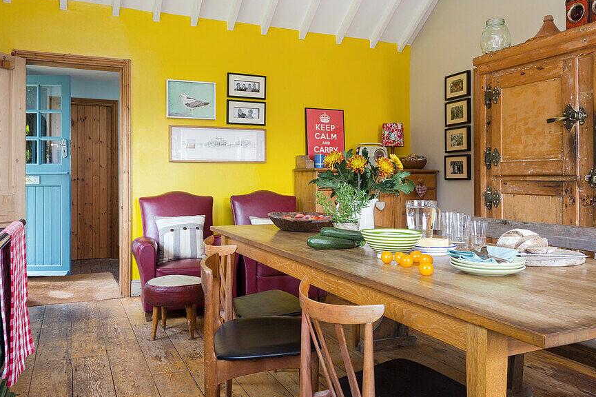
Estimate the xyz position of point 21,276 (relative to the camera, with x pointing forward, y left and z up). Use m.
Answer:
(1.88, 1.06, -0.30)

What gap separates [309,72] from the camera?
5212mm

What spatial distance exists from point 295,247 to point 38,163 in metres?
4.41

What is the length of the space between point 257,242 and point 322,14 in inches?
139

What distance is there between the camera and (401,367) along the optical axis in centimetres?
159

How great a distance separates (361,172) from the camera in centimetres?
220

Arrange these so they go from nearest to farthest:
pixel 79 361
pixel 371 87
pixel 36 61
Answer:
pixel 79 361 < pixel 36 61 < pixel 371 87

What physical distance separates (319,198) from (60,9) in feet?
10.9

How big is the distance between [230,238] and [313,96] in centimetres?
291

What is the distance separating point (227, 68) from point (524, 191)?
299cm

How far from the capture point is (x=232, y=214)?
483cm

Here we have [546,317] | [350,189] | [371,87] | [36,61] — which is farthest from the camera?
[371,87]

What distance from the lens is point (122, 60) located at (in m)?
4.44

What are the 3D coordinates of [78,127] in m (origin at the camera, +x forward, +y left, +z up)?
(6.47, 2.92, 0.95)

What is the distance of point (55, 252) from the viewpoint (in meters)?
5.46

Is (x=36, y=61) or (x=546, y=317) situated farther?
(x=36, y=61)

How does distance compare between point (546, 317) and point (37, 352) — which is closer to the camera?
point (546, 317)

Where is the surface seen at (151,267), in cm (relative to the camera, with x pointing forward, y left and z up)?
(369, 110, -51)

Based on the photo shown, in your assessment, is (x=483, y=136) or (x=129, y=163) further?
(x=129, y=163)

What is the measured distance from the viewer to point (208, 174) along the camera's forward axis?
4.80m

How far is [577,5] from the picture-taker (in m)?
3.04

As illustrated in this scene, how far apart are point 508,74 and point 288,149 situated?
2.36 meters

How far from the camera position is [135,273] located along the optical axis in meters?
4.56
